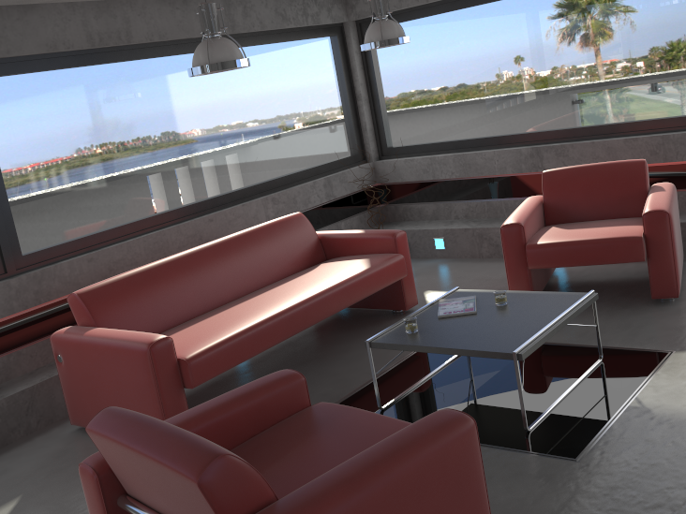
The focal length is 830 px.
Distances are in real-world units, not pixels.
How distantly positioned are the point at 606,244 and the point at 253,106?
357 centimetres

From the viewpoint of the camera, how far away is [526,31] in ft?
25.0

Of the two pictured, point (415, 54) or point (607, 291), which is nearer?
point (607, 291)

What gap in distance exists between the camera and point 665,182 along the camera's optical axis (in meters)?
7.04

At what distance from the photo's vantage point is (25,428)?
5.47 metres

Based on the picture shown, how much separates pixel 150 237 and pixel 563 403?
3575 mm

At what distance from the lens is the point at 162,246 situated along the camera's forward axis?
6714 mm

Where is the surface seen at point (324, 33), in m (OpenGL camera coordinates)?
(-0.19, 2.29, -8.42)

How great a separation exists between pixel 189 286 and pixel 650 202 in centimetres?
329

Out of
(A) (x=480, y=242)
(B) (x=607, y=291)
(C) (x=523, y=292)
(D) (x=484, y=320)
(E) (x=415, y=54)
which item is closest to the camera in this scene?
(D) (x=484, y=320)

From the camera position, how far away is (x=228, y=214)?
7.27m

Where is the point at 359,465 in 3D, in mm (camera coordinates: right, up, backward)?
(53, -678, -2733)

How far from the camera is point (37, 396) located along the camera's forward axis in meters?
5.53

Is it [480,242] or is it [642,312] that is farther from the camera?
[480,242]

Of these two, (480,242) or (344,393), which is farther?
(480,242)

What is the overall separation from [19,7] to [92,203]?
152cm

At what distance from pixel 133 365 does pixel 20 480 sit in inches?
36.7

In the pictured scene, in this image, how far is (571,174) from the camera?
660 cm

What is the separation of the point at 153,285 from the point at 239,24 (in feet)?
9.45

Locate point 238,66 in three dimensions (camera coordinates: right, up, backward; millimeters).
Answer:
(-631, 1148, -4967)

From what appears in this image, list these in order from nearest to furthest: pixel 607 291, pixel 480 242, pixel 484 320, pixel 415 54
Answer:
pixel 484 320 < pixel 607 291 < pixel 480 242 < pixel 415 54

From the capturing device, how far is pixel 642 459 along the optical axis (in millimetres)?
3799

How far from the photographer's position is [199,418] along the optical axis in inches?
134
